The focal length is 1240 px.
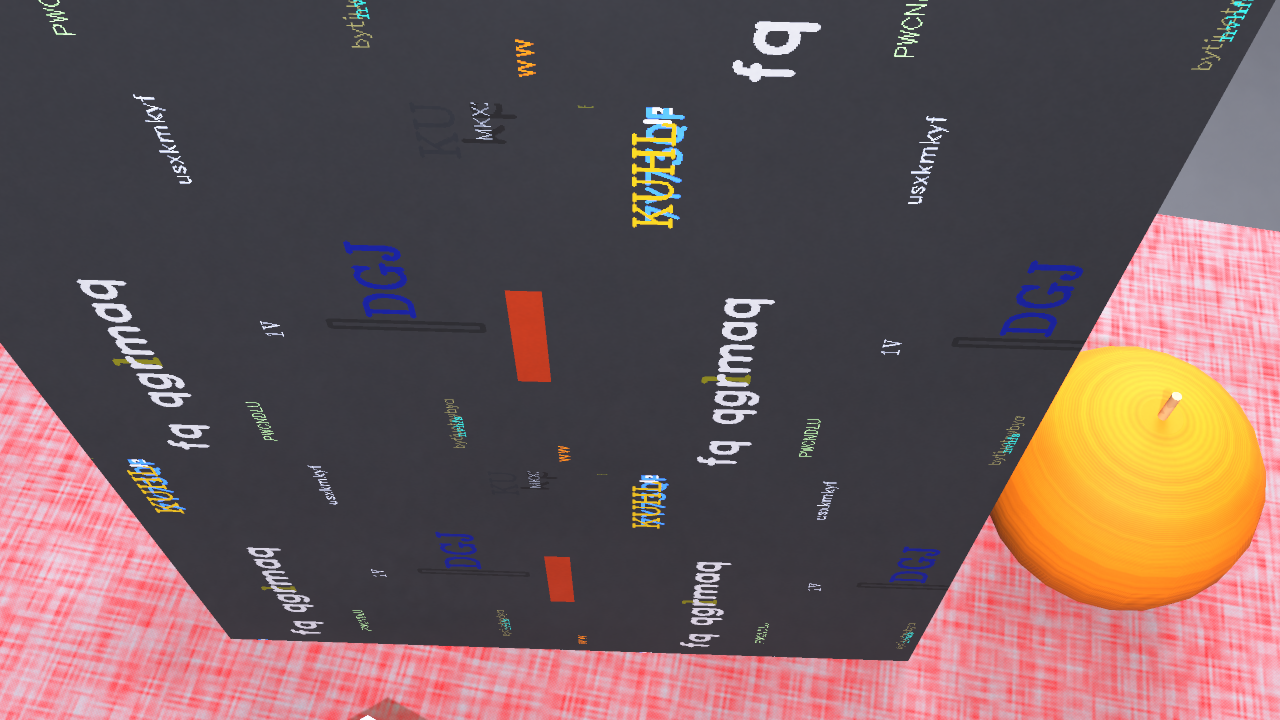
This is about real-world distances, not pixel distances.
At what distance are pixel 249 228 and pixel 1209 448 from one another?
24.6 cm

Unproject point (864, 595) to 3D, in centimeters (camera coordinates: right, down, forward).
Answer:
(5.7, 6.0, 31.7)

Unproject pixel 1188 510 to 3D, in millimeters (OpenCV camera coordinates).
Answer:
(139, 38, 316)

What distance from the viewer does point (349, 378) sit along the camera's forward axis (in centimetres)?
23.5

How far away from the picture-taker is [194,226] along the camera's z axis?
7.78 inches

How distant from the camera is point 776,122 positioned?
0.174m

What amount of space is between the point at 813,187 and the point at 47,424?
307 mm

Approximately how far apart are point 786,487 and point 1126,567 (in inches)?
4.44

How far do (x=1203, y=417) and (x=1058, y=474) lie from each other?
0.132ft

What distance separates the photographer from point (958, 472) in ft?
0.850

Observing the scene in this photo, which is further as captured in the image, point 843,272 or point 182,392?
point 182,392

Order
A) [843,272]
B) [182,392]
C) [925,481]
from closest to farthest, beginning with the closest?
[843,272]
[182,392]
[925,481]

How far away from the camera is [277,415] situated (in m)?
0.248

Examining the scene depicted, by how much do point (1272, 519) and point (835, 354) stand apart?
9.11 inches

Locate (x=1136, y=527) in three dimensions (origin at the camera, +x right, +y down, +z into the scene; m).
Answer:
(0.127, 0.043, 0.318)

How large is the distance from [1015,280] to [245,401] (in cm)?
14.6

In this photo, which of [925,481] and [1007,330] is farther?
[925,481]

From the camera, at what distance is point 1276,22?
1.491m

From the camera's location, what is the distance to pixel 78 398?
0.245 m

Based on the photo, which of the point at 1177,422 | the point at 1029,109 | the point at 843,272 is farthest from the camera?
the point at 1177,422

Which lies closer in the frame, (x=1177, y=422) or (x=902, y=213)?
(x=902, y=213)

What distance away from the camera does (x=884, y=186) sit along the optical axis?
184 mm

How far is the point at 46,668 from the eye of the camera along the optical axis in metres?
0.355
